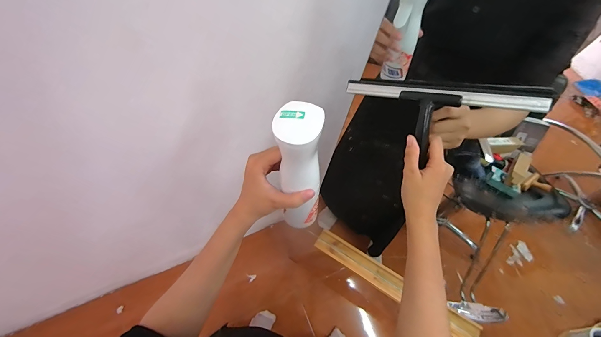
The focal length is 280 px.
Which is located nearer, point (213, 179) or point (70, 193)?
point (70, 193)

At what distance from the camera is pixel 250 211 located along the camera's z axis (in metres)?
0.38

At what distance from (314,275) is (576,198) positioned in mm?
2048

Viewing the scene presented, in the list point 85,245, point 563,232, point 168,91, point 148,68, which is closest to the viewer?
point 148,68

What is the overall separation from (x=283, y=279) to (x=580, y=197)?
2.21 meters

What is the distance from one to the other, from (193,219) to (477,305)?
4.467 ft

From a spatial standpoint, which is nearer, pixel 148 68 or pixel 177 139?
pixel 148 68

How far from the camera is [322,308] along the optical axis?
1.44m

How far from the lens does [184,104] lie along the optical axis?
0.55 m

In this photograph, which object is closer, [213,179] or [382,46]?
[382,46]

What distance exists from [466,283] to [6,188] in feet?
5.65

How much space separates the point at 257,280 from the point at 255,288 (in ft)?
0.13

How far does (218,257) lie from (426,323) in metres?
0.29

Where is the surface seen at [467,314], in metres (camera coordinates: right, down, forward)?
(0.804, 0.703, 1.368)

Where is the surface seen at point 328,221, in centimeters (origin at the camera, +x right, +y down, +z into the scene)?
(16.2, 30.9, 166.3)

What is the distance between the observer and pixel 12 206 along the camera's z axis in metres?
0.54

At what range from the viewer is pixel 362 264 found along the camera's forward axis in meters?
1.01

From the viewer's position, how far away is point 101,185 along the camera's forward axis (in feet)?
2.15

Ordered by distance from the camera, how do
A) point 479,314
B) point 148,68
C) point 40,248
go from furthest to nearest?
point 479,314
point 40,248
point 148,68

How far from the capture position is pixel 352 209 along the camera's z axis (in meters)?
1.61

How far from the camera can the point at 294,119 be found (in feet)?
0.94

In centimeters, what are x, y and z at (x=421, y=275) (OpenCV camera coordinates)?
(16.8, 15.0, 39.7)

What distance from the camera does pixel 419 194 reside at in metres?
0.40
